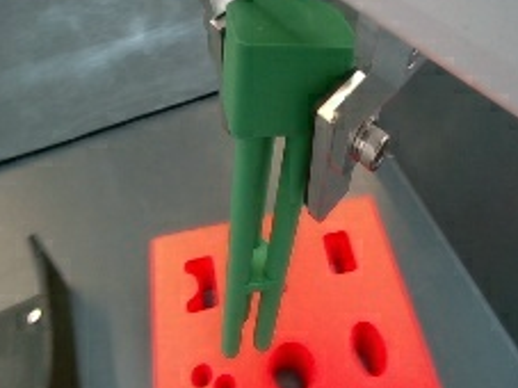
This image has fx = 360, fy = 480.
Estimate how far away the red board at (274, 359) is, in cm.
30.5
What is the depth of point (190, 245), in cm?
34.9
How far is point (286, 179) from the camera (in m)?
0.148
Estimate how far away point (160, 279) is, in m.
0.332
